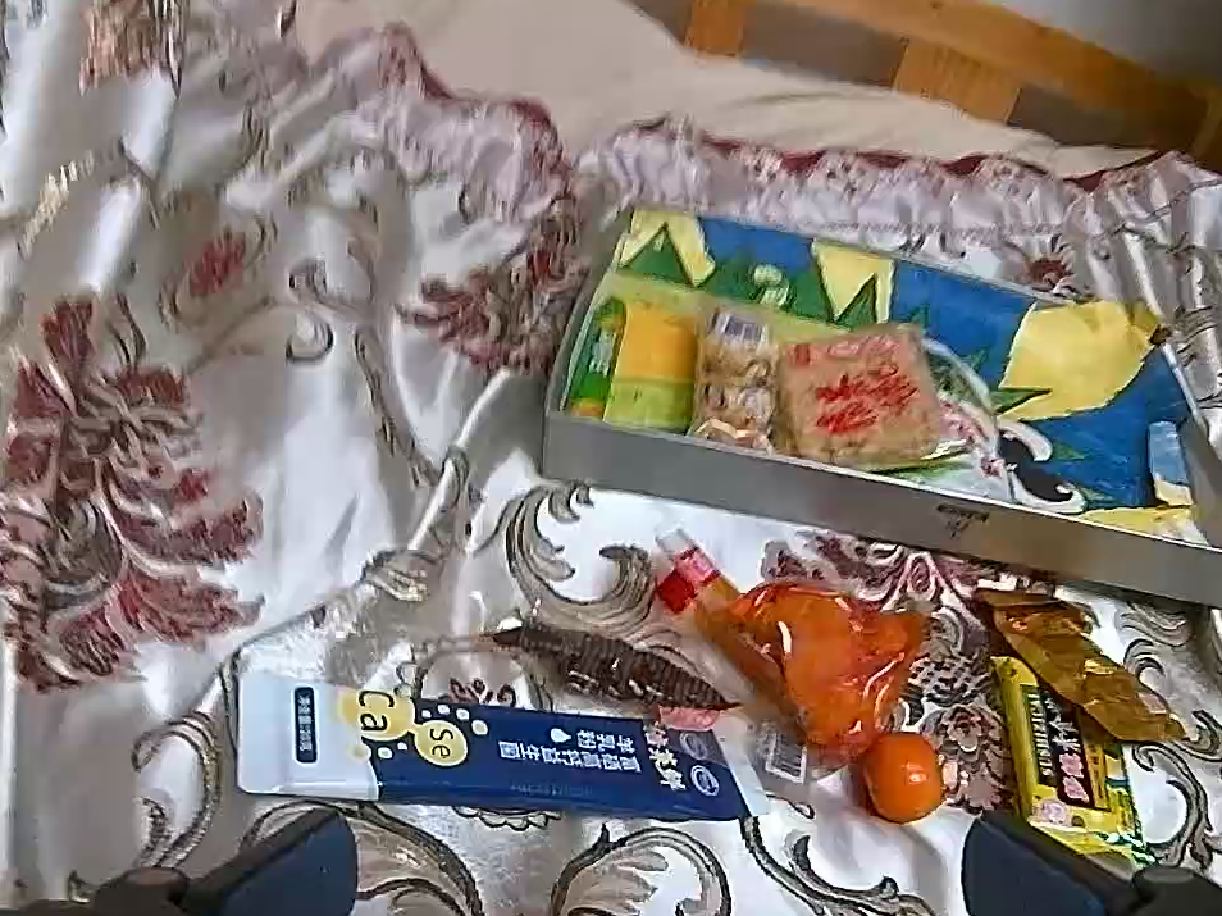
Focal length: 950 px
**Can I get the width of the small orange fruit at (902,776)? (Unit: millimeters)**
31 mm

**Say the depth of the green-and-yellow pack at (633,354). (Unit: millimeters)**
491 mm

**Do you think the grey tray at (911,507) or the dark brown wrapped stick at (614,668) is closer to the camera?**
The dark brown wrapped stick

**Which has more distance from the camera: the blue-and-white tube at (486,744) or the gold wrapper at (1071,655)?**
The gold wrapper

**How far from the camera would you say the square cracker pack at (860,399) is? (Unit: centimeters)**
43.9 cm

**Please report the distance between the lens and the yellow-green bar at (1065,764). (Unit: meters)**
0.348 m

